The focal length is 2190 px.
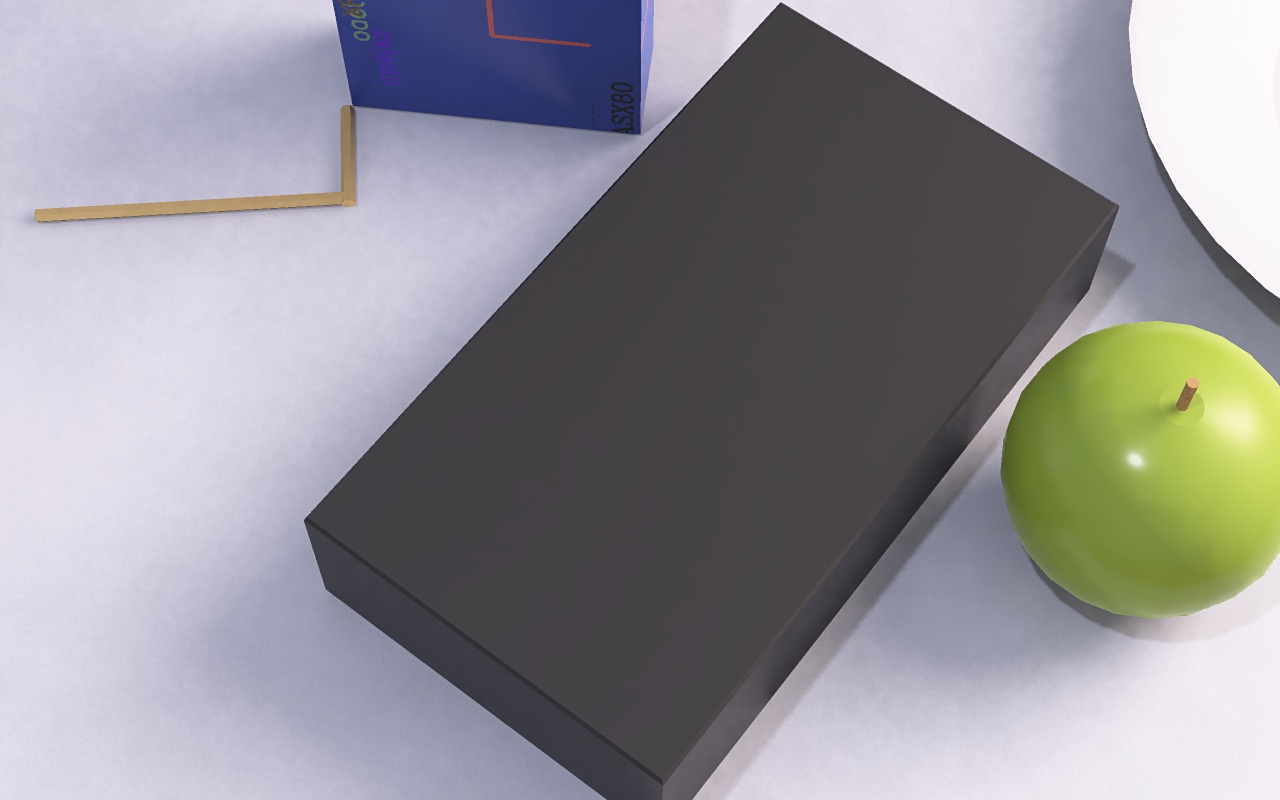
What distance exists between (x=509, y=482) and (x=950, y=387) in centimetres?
9.8

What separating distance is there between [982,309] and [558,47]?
122 millimetres

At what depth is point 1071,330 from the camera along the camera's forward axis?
0.530 metres

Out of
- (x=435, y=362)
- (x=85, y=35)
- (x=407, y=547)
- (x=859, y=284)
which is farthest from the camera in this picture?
(x=85, y=35)

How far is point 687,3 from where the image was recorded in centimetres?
57.5

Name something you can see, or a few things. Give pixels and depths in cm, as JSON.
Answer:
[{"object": "box", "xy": [711, 409], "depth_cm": 47.5}]

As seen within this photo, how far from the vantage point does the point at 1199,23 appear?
1.821 feet

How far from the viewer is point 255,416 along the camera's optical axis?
20.39 inches

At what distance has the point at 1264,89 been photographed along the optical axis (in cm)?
55.7

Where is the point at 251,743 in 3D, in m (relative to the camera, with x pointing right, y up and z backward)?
(-0.085, -0.075, -0.481)

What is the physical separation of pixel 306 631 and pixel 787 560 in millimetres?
113

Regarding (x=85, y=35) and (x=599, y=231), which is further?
(x=85, y=35)

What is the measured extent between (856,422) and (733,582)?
46mm

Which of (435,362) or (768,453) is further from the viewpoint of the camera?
(435,362)

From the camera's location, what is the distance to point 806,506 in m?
0.464

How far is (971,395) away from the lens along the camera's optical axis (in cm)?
47.9

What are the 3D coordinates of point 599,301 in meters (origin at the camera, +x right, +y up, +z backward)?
(-0.009, 0.022, -0.487)

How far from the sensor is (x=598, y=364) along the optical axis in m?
0.480
